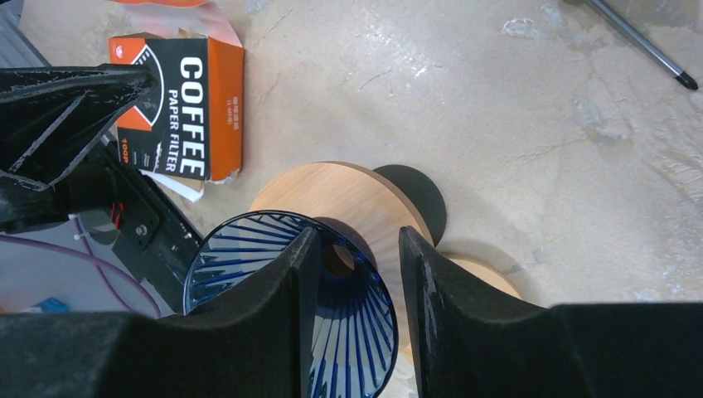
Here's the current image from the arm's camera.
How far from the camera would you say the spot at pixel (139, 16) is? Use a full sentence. The camera sees the spot at pixel (139, 16) at a depth of 0.370 m.
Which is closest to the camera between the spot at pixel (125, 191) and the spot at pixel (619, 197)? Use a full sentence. Of the spot at pixel (125, 191) and the spot at pixel (619, 197), nearest the camera position is the spot at pixel (619, 197).
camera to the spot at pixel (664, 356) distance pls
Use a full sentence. Measured from the camera, the spot at pixel (664, 356) is 0.031 m away.
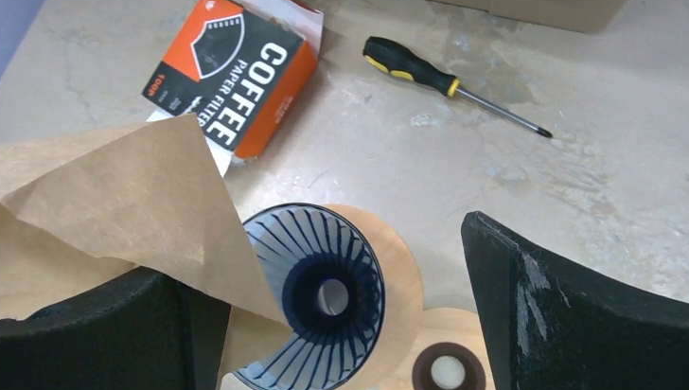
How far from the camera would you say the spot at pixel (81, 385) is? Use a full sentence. The camera sees the spot at pixel (81, 385) at a depth of 0.064 m.
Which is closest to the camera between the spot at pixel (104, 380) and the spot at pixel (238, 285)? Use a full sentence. Of the spot at pixel (104, 380) and the spot at pixel (238, 285), nearest the camera position is the spot at pixel (104, 380).
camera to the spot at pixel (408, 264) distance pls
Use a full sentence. Measured from the camera, the spot at pixel (408, 264) is 0.252 m away.
